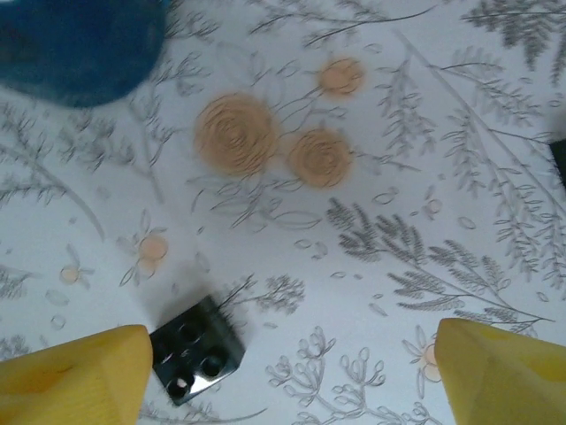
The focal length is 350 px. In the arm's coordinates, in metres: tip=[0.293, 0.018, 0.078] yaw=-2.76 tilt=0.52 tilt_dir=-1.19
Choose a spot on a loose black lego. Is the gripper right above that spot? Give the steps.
Loose black lego: at (196, 350)
Going straight down, the gripper lands at: (291, 297)
Gap right in the picture ≈ -0.038 m
Gap up in the picture ≈ -0.018 m
Picture right, in the arm's axes = (cos(yaw), sin(yaw)) = (cos(-2.76), sin(-2.76)) = (-0.928, -0.372)
Picture up, in the arm's axes = (-sin(yaw), cos(yaw)) = (0.372, -0.928)
Move = gap right * picture right + gap up * picture up = -0.038 * (-0.928, -0.372) + (-0.018) * (0.372, -0.928) = (0.029, 0.031) m
Target = tip + move = (0.293, 0.018) + (0.029, 0.031) = (0.322, 0.049) m
Length of the move = sqrt(0.029^2 + 0.031^2) = 0.042 m
Lined up (within 0.02 m)? 0.042 >= 0.02, so no
